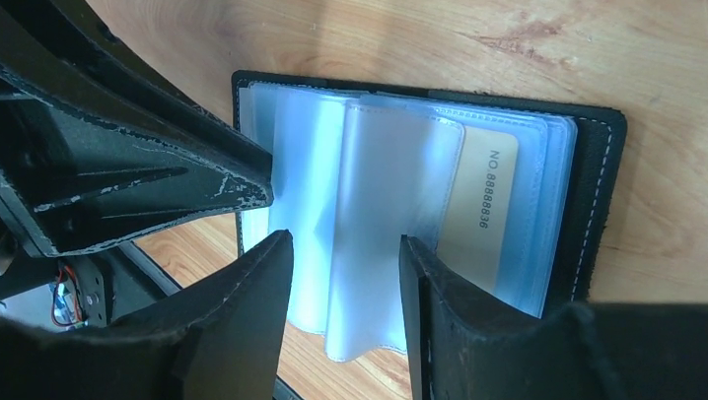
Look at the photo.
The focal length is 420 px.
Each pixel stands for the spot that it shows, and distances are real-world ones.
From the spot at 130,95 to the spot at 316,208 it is 7.8 cm.
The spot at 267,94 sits 17.6 cm from the camera.
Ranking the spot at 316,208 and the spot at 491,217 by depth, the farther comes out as the spot at 316,208.
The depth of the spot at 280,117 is 17.0 cm.
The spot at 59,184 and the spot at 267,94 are 8.2 cm apart.
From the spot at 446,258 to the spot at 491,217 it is 2.2 cm.
